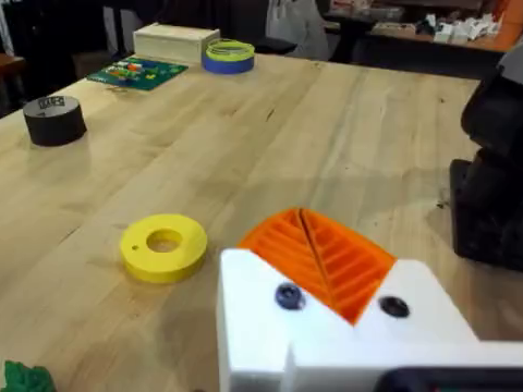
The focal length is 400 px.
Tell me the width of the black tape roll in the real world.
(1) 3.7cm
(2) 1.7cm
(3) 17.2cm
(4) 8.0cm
(4) 8.0cm

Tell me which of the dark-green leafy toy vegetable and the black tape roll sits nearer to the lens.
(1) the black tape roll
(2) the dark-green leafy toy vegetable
(2) the dark-green leafy toy vegetable

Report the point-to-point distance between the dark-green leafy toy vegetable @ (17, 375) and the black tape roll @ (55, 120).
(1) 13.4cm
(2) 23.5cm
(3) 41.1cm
(3) 41.1cm

